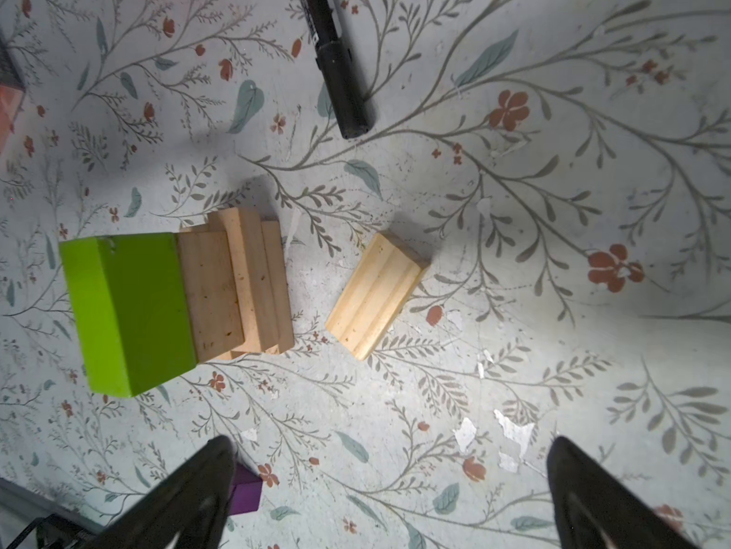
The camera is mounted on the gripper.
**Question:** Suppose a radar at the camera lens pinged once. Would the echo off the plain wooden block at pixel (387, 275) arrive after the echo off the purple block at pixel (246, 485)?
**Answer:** no

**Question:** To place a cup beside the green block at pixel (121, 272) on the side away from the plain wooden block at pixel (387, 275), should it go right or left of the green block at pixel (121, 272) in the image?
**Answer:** left

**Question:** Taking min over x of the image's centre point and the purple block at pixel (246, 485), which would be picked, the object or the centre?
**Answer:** the object

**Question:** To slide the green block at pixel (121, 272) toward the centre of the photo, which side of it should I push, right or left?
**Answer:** left

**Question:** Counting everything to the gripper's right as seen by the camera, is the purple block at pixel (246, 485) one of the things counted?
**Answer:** no

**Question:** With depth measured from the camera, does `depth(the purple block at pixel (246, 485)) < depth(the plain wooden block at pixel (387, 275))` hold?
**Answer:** no

